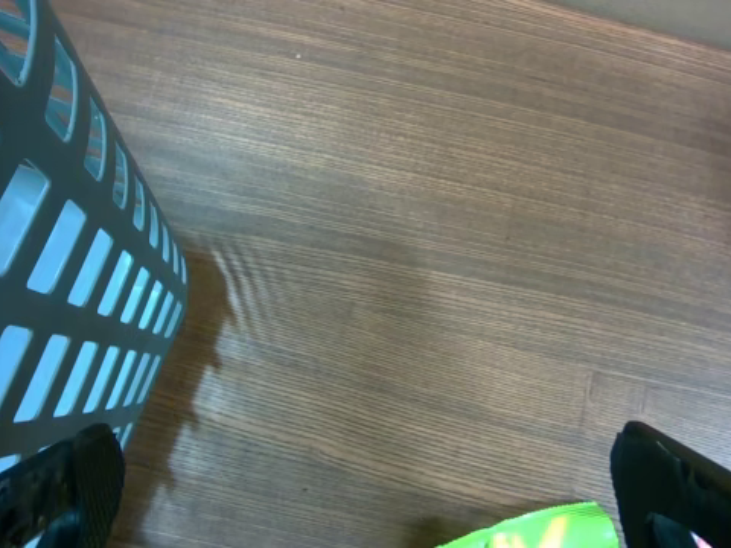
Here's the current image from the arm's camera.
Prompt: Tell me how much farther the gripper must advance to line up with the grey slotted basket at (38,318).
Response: Approx. 0.054 m

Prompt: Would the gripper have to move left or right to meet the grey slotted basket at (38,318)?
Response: Left

